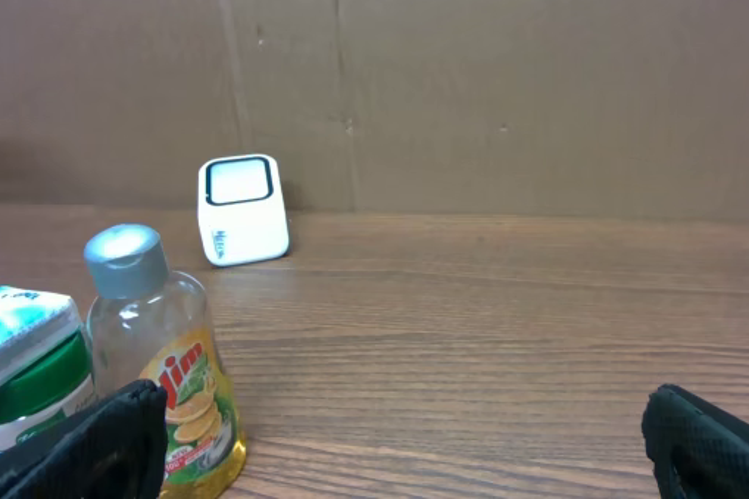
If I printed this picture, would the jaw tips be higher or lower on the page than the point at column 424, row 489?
higher
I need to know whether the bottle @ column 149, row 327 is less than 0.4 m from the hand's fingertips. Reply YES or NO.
YES
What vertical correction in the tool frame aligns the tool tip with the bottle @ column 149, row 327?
0.064 m down
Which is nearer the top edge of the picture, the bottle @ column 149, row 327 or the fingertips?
the bottle @ column 149, row 327
